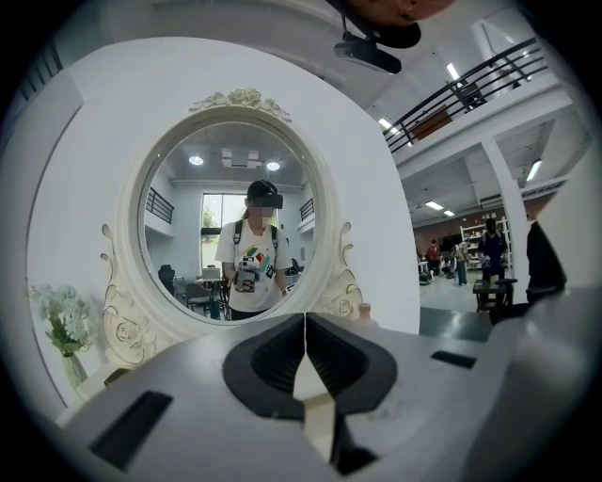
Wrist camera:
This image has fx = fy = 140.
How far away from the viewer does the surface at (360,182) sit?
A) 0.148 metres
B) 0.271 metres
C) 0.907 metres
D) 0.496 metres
D) 0.496 metres
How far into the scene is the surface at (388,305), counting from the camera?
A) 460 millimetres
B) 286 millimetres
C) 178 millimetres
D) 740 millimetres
A) 460 millimetres
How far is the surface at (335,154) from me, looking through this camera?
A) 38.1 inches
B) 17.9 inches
B) 17.9 inches
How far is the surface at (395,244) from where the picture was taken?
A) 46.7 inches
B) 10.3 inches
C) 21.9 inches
C) 21.9 inches
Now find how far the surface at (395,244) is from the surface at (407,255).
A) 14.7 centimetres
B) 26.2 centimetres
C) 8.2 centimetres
A) 14.7 centimetres
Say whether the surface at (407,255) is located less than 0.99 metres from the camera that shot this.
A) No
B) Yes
B) Yes
